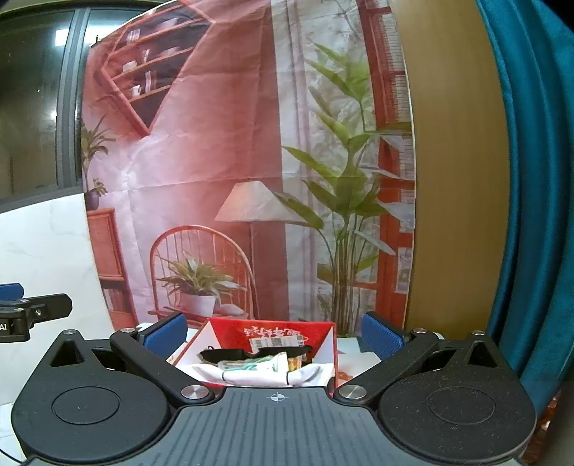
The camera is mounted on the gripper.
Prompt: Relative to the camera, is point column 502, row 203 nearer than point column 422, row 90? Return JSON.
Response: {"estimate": true}

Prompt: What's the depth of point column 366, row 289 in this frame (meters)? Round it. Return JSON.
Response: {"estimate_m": 0.80}

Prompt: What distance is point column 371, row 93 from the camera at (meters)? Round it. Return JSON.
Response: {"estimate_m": 0.64}

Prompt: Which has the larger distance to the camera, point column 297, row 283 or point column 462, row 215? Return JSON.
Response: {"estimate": "point column 297, row 283"}

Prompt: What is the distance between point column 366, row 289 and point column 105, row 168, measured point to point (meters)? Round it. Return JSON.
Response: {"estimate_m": 1.06}

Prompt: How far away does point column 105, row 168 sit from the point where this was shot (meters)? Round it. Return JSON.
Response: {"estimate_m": 0.87}

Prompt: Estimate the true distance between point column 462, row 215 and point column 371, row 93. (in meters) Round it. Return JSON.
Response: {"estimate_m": 0.43}

